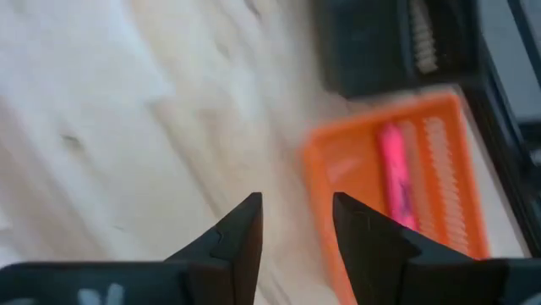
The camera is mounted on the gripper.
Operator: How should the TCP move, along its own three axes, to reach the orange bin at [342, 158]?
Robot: Right: 1.9 inches, then down: 1.0 inches, then forward: 4.4 inches
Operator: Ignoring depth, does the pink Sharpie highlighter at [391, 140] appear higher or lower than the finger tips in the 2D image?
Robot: Higher
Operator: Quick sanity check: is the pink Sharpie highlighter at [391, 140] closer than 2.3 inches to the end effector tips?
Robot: No
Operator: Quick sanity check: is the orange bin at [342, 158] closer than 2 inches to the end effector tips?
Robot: No
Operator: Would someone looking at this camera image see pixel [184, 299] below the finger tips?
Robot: Yes
